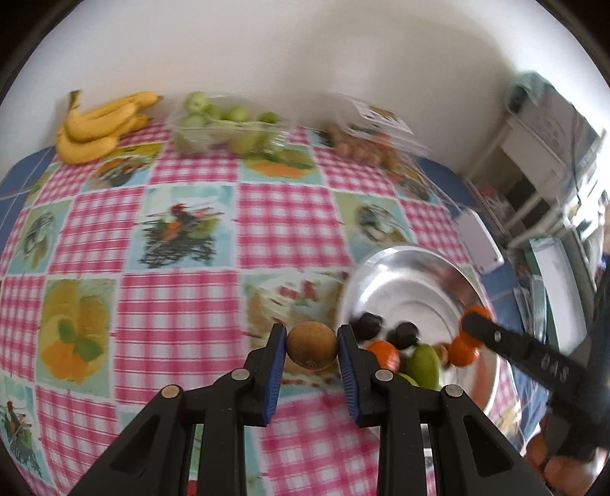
Is the camera closer to the white box at (480,244) than to the bowl at (404,267)?

Nope.

Say which is nearer to the lens: point (427,277) or the cloth at (179,305).

The cloth at (179,305).

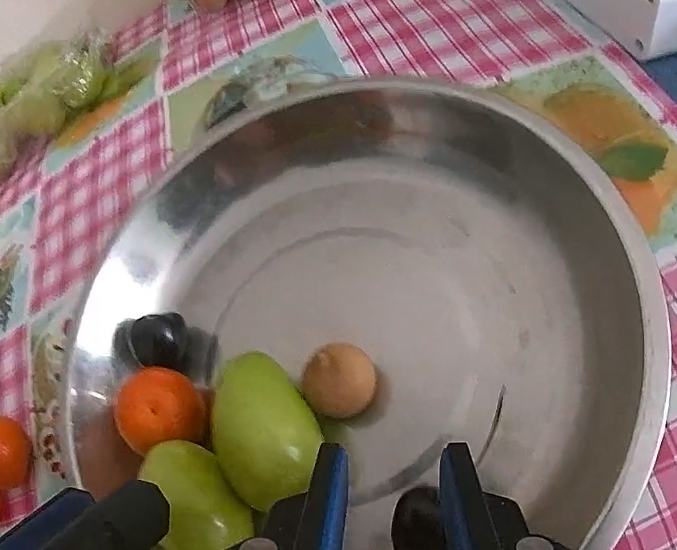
Is the camera closer to point (477,78) than to the dark plum at (419,531)?

Nope.

Say which is nearer to the lens: point (139,230) or point (97,419).

Point (97,419).

